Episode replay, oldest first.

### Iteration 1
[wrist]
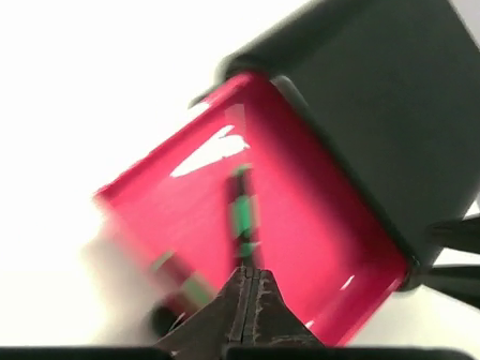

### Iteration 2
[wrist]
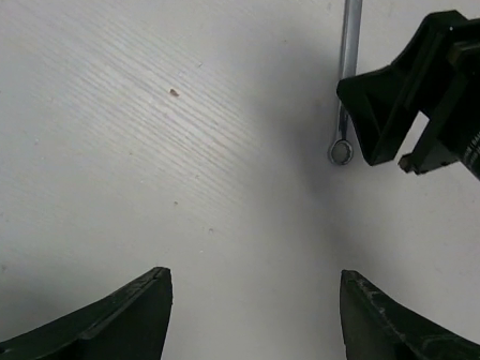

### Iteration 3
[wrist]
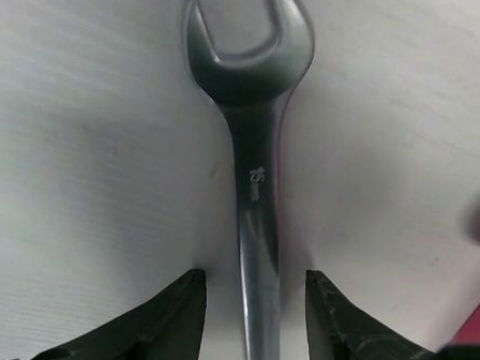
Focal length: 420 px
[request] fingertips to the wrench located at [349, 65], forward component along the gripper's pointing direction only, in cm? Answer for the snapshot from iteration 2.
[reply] The remaining forward travel before the fingers are even with the wrench located at [349, 65] is 25.4 centimetres.
